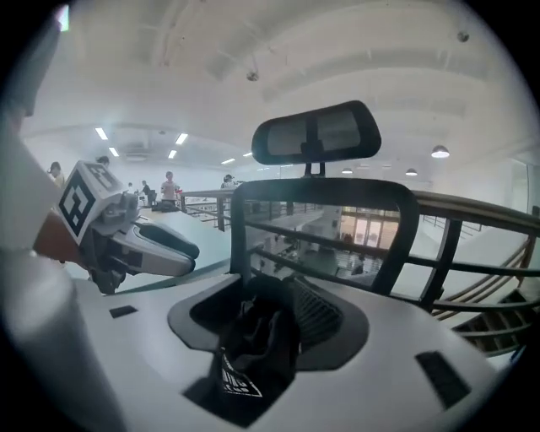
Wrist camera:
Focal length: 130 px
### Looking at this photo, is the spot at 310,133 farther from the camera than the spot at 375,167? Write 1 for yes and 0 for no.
0

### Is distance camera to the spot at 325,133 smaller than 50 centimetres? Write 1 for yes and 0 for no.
1

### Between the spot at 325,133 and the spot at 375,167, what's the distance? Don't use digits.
six hundred sixteen centimetres

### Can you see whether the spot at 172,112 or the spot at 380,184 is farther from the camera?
the spot at 172,112

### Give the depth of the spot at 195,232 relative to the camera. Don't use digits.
seventy-four centimetres

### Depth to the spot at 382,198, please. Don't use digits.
twenty-four centimetres

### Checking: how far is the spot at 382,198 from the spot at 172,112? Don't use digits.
three hundred seventeen centimetres

